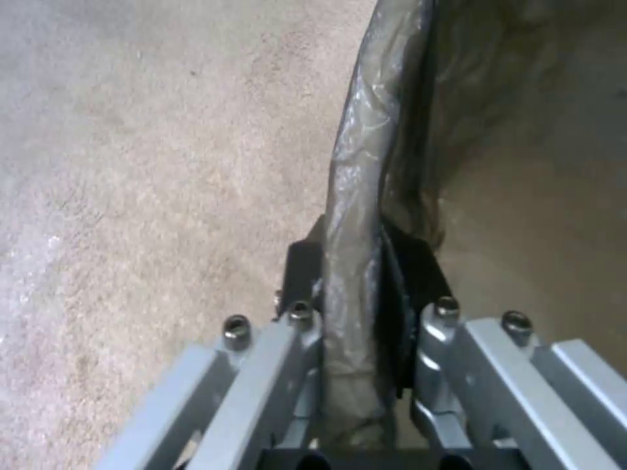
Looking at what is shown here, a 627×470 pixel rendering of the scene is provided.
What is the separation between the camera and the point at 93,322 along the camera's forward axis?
27.7cm

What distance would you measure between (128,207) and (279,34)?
221 millimetres

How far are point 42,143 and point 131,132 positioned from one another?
92 mm

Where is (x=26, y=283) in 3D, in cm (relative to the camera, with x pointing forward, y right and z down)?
(28.7, -25.9, 3.0)

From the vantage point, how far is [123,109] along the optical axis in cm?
34.4

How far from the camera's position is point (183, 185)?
31.7cm

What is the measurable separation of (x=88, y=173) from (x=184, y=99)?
0.363 ft

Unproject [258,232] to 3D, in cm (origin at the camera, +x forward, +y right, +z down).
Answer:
(30.2, -5.3, -0.5)

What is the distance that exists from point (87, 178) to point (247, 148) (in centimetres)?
16.1

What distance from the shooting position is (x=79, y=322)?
277 mm

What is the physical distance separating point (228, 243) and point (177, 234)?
0.050m

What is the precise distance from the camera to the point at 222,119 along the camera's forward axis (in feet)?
1.117

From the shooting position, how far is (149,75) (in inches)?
14.10

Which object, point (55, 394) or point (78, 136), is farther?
point (78, 136)

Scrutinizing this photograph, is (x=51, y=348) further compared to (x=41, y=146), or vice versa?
(x=41, y=146)

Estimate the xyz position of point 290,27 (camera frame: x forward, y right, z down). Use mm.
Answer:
(383, -29, -190)

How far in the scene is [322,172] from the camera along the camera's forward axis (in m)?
0.324

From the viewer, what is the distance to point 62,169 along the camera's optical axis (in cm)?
32.2

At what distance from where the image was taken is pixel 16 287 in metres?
0.286

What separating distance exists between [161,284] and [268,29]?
0.251 metres
